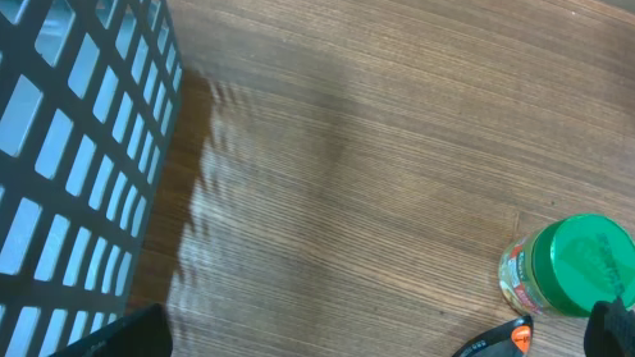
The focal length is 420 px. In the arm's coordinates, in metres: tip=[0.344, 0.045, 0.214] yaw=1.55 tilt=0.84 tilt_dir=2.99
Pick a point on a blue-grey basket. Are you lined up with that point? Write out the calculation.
Blue-grey basket: at (76, 68)
Going straight down, the gripper lands at: (334, 337)
Gap right in the image ≈ -0.118 m
Gap up in the image ≈ 0.100 m
Image right, in the arm's axes = (cos(yaw), sin(yaw)) = (cos(1.55), sin(1.55)) = (0.021, 1.000)
Image up, in the arm's axes = (-sin(yaw), cos(yaw)) = (-1.000, 0.021)
Move = gap right · image right + gap up · image up = -0.118 · (0.021, 1.000) + 0.100 · (-1.000, 0.021) = (-0.102, -0.116) m
New position = tip + move = (0.344, 0.045) + (-0.102, -0.116) = (0.242, -0.071) m
Length of the move = √((-0.102)² + (-0.116)²) = 0.154 m
Lined up (within 0.02 m)? 0.154 ≥ 0.02, so no
